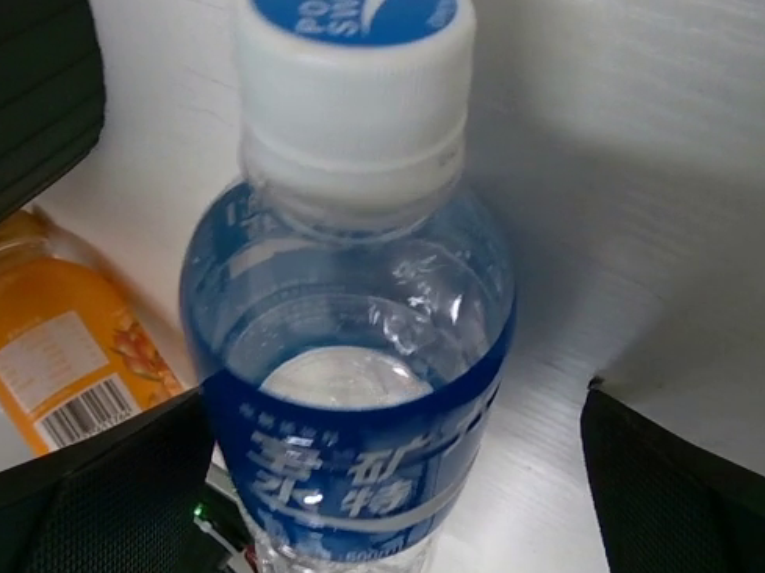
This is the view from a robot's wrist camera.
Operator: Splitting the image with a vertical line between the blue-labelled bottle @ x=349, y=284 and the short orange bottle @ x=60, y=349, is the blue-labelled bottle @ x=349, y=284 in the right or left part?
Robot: right
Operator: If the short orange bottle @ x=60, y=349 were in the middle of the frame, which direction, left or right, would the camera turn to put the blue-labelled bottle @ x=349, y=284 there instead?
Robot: right
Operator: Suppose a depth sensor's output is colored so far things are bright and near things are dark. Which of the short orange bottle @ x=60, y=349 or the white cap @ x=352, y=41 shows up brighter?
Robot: the short orange bottle
